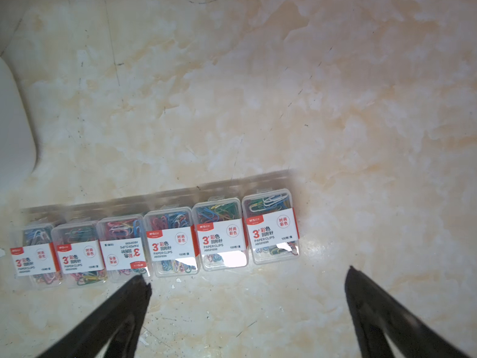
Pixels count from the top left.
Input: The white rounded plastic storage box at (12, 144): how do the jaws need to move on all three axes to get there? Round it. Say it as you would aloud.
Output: twenty-four centimetres to the left, two centimetres up, thirteen centimetres forward
